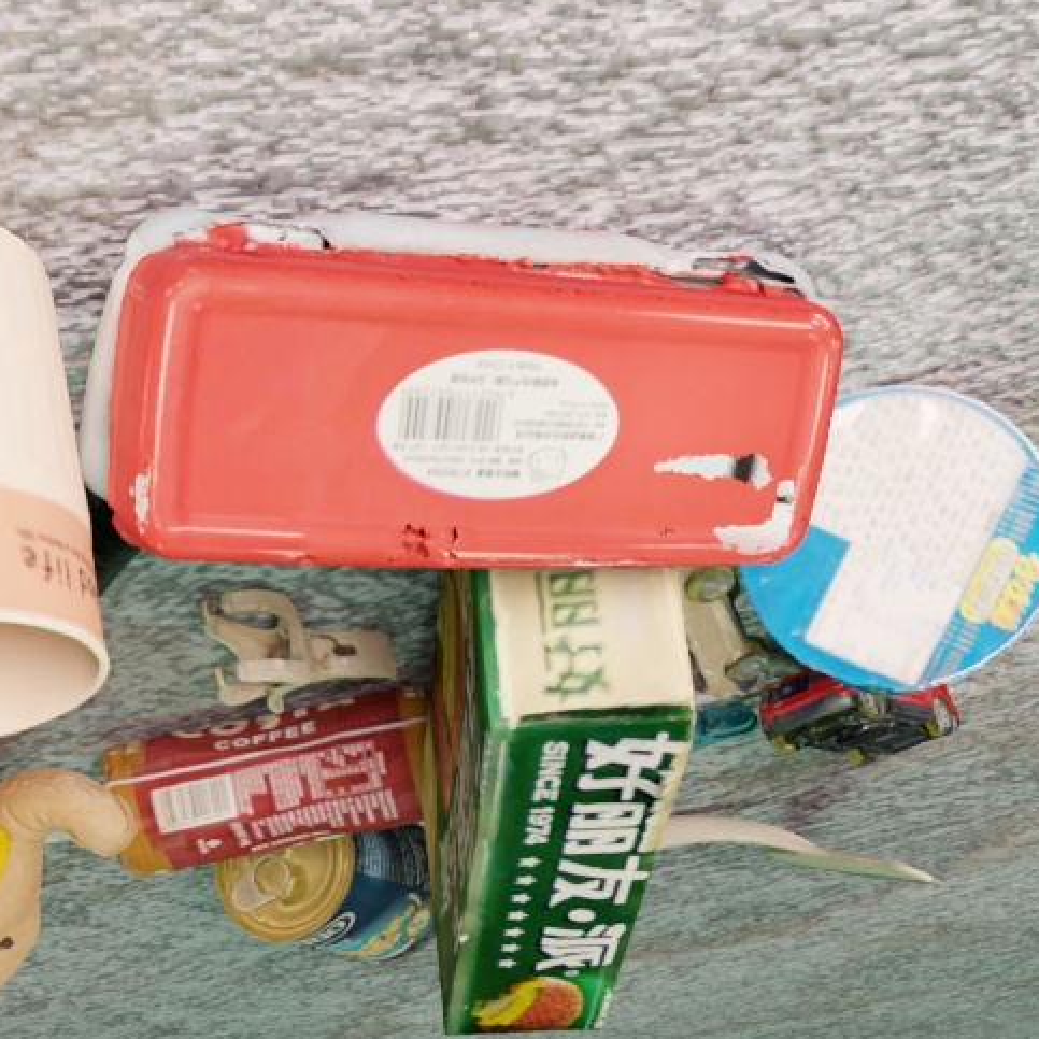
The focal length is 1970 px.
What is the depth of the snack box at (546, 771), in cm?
67.2
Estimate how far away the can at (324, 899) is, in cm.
96.8
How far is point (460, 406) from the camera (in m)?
0.480
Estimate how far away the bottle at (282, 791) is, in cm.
82.9
